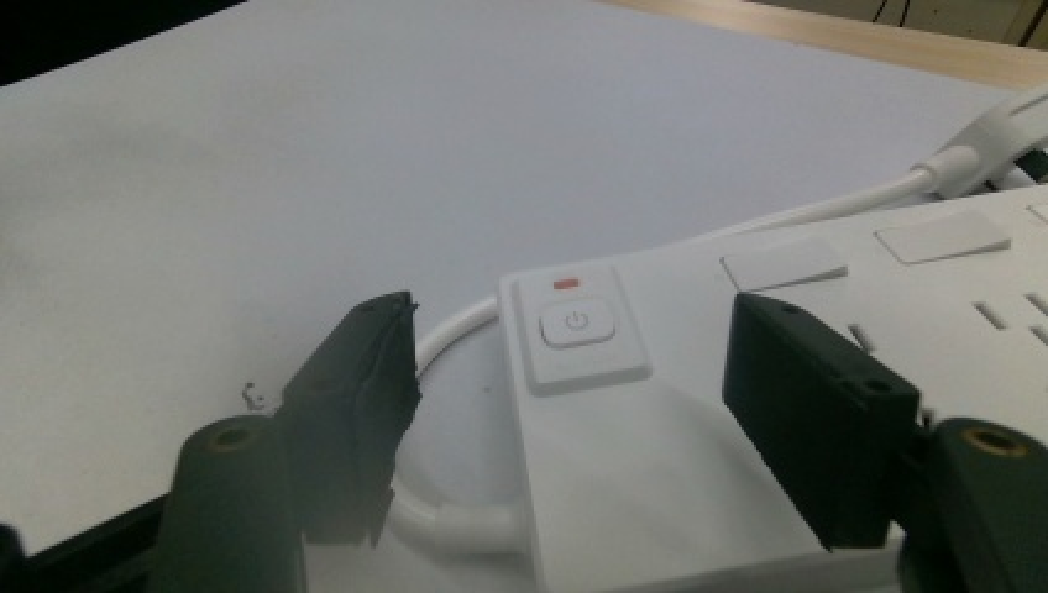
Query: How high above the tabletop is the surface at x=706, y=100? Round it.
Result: ~0 centimetres.
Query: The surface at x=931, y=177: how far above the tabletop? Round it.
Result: ~2 centimetres.
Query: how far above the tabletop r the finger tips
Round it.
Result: ~4 centimetres.
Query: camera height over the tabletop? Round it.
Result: ~13 centimetres.
